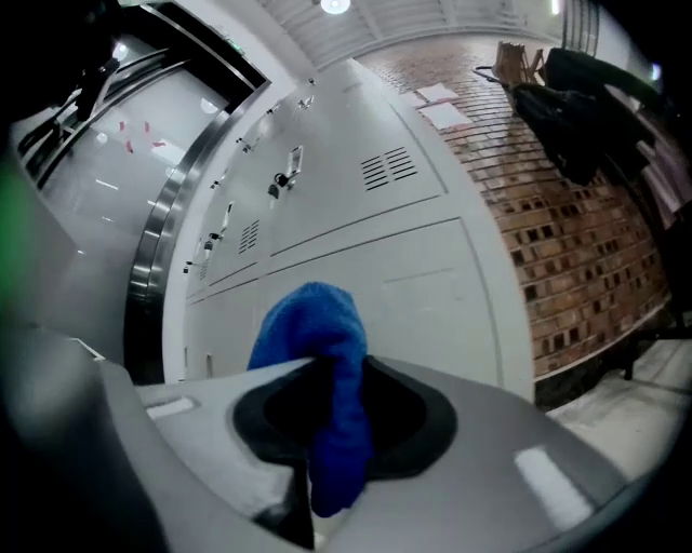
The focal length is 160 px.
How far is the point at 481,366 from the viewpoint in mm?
98

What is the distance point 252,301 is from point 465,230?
0.31 metres

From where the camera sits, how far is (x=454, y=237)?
0.13 metres

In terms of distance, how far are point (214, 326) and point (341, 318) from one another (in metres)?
0.38

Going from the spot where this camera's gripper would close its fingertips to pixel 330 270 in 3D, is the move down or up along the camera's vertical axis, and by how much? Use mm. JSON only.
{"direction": "up", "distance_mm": 59}

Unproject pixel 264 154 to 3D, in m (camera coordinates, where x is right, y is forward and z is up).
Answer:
(-0.271, 0.430, 0.396)

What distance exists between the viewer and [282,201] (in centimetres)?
27.9

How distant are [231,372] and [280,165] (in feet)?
1.51

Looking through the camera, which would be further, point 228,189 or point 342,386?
point 228,189

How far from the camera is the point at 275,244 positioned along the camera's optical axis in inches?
9.99

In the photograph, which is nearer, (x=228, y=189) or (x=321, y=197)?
(x=321, y=197)

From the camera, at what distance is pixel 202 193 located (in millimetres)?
649

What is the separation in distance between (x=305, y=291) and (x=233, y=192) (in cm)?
60.6

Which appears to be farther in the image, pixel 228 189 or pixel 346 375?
pixel 228 189

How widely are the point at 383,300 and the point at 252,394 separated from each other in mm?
125

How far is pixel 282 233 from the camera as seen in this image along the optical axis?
0.825 ft

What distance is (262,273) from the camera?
25.2 centimetres

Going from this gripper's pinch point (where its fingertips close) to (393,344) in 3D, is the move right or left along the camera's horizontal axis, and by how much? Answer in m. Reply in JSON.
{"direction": "right", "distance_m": 0.048}

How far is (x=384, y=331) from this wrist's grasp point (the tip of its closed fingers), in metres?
0.06

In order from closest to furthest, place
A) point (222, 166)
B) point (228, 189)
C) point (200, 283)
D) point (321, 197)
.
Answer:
point (321, 197) → point (200, 283) → point (228, 189) → point (222, 166)

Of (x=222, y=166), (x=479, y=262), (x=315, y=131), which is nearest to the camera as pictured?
(x=479, y=262)

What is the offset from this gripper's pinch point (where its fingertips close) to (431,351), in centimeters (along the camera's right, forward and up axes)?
(7.8, 1.4, -1.1)

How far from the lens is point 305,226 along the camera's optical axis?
229 millimetres

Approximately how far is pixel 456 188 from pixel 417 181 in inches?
1.73

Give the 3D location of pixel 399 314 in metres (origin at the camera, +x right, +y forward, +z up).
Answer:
(0.047, 0.141, -0.036)

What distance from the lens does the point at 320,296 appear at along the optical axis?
4.03 inches

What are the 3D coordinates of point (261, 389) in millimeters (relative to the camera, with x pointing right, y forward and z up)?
(-37, 56, -49)
